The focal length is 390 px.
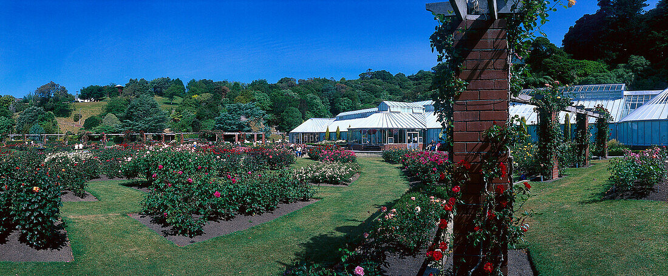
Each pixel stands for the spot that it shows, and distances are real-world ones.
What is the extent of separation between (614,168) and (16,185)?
1005 centimetres

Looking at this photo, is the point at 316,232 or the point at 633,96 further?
the point at 633,96

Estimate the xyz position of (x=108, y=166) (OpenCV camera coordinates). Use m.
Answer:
(-7.64, 0.98, 13.09)

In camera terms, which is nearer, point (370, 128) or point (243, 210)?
point (243, 210)

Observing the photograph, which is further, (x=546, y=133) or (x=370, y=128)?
(x=370, y=128)

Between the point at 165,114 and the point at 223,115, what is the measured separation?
11.0m

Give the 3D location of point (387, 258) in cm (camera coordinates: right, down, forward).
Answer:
(65, 146, 470)

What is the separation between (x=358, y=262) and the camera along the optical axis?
381 centimetres

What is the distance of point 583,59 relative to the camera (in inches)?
2245

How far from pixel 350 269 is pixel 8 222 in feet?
15.2

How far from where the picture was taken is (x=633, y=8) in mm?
53969

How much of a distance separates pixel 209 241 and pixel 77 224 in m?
2.48

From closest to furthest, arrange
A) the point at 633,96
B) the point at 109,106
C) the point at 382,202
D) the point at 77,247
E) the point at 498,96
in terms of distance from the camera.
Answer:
the point at 498,96 → the point at 77,247 → the point at 382,202 → the point at 633,96 → the point at 109,106

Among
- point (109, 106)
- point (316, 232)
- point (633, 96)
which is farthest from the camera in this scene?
point (109, 106)

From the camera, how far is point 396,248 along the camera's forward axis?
4.99 m

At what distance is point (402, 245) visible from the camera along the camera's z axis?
5047mm

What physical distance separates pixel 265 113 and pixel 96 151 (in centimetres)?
4838

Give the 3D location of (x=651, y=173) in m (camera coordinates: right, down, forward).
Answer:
(5.54, 0.62, 6.74)

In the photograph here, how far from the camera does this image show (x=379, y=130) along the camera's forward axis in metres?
34.3

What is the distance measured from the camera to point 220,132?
34844 millimetres

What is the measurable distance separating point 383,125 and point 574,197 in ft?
85.1

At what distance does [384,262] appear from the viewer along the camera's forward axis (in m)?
4.05

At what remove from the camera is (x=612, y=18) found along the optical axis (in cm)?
5403
